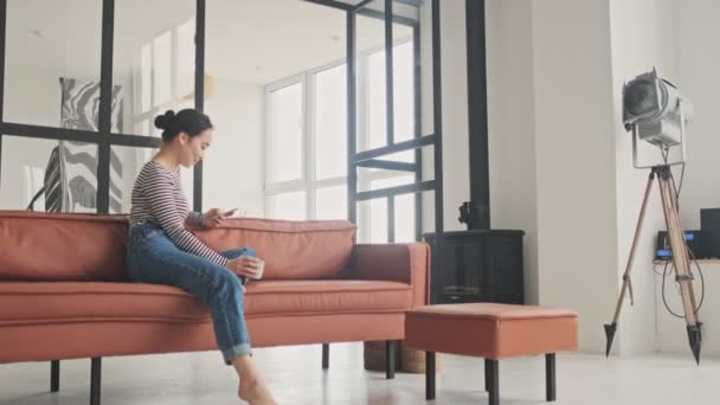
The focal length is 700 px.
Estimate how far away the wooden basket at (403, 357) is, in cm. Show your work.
Endpoints: (363, 357), (425, 357)
True size ≈ 30.3 cm
Apparent size = 425 - 363 = 62 px
Depth = focal length × true size / apparent size = 700 × 30.3 / 62 = 342.1 cm
